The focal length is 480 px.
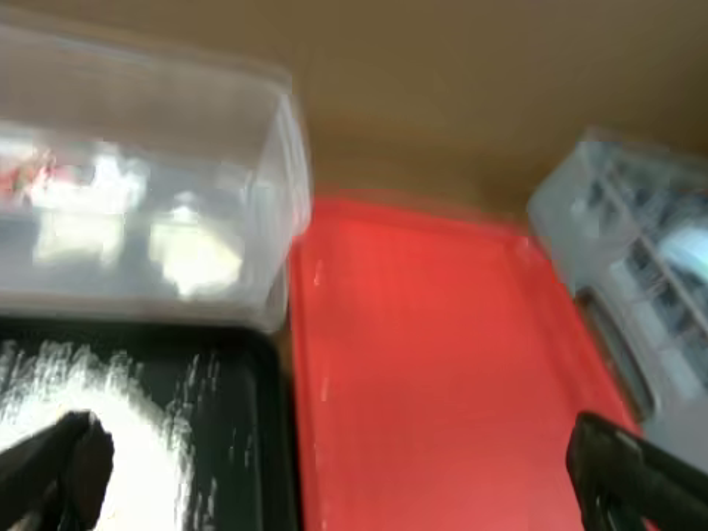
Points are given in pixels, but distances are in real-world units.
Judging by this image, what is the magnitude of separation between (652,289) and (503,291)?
13.1 centimetres

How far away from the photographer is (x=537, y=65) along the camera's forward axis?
63.6 centimetres

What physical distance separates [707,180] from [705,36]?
7.60 inches

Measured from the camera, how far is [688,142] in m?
0.783

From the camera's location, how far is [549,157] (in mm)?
751

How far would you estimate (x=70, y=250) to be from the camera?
314mm

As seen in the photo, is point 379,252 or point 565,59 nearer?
point 379,252

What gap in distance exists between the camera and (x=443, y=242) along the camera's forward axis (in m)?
0.512

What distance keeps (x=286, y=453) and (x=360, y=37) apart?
47.9 centimetres

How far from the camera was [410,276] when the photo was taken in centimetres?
46.0

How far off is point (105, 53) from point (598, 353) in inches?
19.78

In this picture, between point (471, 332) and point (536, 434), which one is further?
point (471, 332)

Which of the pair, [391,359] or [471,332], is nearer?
[391,359]

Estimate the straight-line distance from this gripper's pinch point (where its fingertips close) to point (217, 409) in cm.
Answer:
24.3

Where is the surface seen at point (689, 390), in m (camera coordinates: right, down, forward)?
(0.273, 0.102, 0.394)

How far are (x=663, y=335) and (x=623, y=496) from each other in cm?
41.5

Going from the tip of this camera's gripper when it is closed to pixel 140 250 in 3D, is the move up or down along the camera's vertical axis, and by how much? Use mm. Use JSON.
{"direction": "up", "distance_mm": 45}

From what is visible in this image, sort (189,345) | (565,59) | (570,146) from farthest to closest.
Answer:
(570,146), (565,59), (189,345)

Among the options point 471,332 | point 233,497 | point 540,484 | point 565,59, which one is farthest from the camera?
point 565,59

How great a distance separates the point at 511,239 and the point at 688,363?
0.207 meters

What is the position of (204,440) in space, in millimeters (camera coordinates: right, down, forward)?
(-94, 110, 298)

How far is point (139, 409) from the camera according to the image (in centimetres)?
29.6

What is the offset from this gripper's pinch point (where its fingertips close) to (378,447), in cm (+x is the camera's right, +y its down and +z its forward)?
(2.1, 9.3, 23.9)

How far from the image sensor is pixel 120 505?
25.5 centimetres

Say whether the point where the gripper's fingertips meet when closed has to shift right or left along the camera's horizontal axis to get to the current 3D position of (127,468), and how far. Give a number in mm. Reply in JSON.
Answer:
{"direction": "left", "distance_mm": 126}

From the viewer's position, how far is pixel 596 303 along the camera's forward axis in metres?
0.498

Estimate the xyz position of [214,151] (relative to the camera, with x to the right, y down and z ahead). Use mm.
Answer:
(-133, -109, 451)
